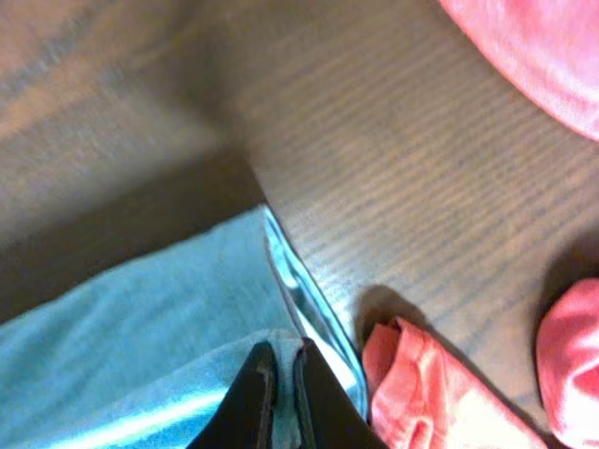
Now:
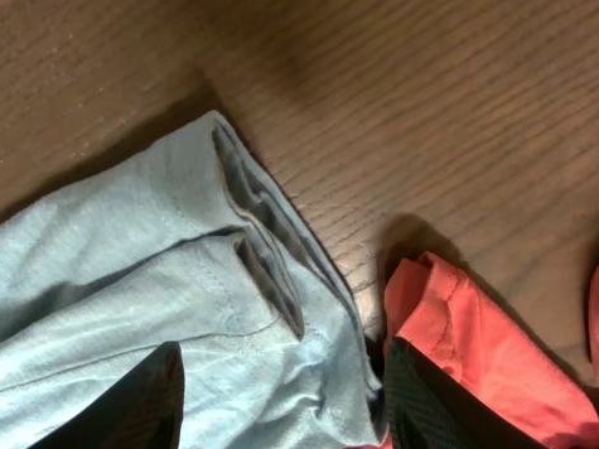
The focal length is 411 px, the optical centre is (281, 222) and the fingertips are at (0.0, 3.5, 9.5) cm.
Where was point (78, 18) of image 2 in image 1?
[102, 125]
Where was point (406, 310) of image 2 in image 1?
[382, 371]
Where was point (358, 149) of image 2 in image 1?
[336, 231]
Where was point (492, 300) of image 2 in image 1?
[454, 357]
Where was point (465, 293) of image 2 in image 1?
[431, 352]
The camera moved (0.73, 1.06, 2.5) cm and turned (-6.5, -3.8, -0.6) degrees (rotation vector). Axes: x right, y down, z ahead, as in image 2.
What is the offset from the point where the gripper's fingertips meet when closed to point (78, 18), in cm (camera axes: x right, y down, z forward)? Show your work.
In image 1: (102, 125)
Lens distortion: small
Without the rotation = (102, 125) rotated by (6.5, 3.8, 0.6) degrees = (129, 76)
Shift in y = 76 - 18 = 58 px
Pixels from centre = 76 - 222 = -146 px
Depth = (focal length * move down - pixels from centre * move ahead) / shift = (411 * 1.06 - (-146) * 2.5) / 58 = (435.66 - (-365)) / 58 = 800.66 / 58 = 13.8 cm
Right of the camera ≈ -6.9 cm
Down from the camera ≈ -7.0 cm
From the fingertips = (right, down, depth) - fingertips = (-6.9, -7.0, 13.8) - (0.0, 3.5, 9.5) = (-6.9, -10.5, 4.3) cm
Between the fingers? no
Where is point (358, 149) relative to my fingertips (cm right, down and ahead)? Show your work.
In image 1: (336, 231)
Lens distortion: small
Without the rotation = (336, 231) rotated by (6.5, 3.8, 0.6) degrees = (364, 185)
Shift in y = 185 - 149 = 36 px
Pixels from centre = 185 - 222 = -37 px
Depth = (focal length * move down - pixels from centre * move ahead) / shift = (411 * 1.06 - (-37) * 2.5) / 36 = (435.66 - (-92.5)) / 36 = 528.16 / 36 = 14.7 cm
Right of the camera = (x - centre x) * depth / focal length = (358 - 281) * 14.7 / 411 = 2.8 cm
Down from the camera = (y - centre y) * depth / focal length = (149 - 222) * 14.7 / 411 = -2.6 cm
From the fingertips = (right, down, depth) - fingertips = (2.8, -2.6, 14.7) - (0.0, 3.5, 9.5) = (2.8, -6.1, 5.2) cm
Between the fingers? no
